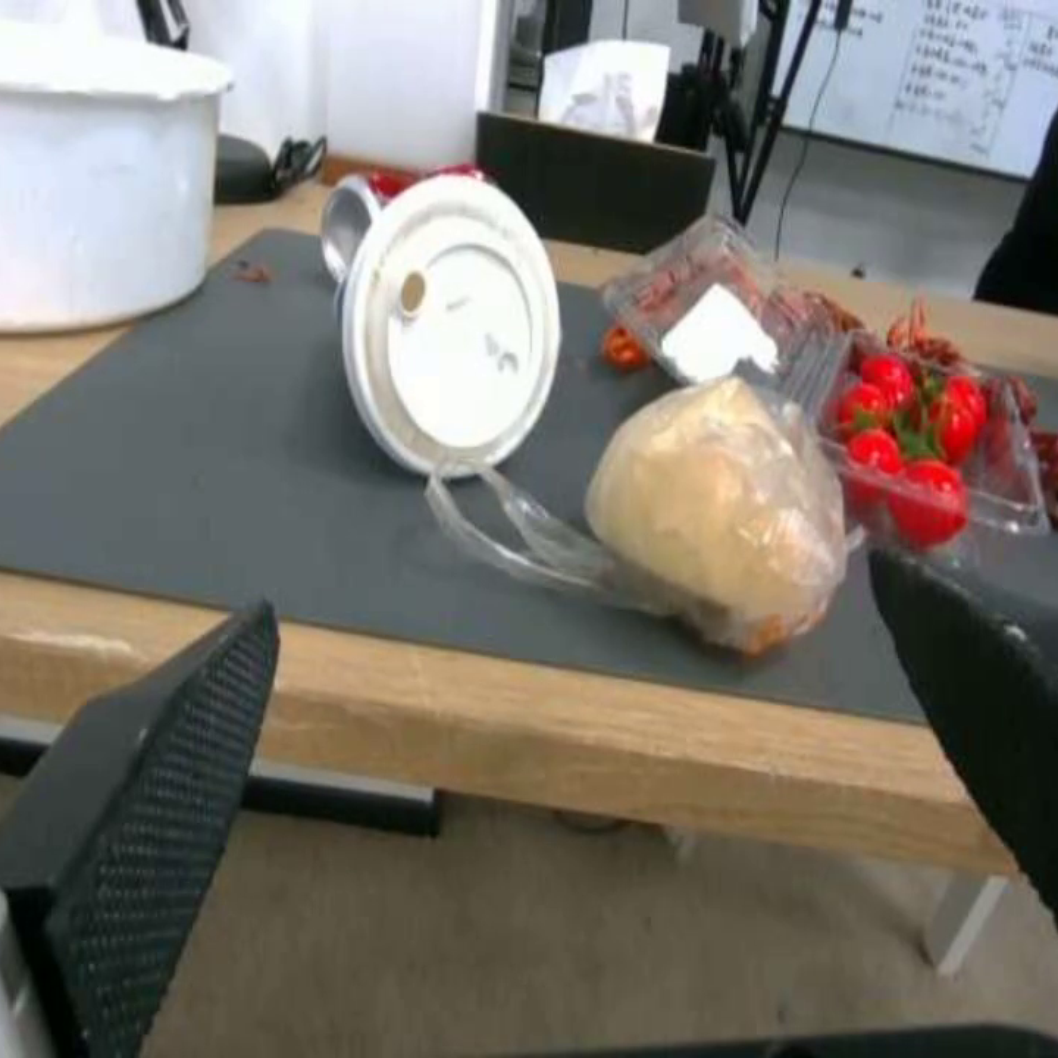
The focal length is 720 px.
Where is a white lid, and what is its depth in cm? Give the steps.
Pixel: (448, 299)
Opposite edges: (342, 329), (558, 317)
Span in the image = √((558 − 342)² + (329 − 317)²) = 216 px
Physical span ≈ 8.8 cm
Distance = focal length × physical span ÷ span in the image = 720 × 8.8 ÷ 216 = 29.3 cm
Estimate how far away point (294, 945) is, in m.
0.937
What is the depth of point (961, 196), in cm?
262.7
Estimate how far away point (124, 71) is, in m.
0.464
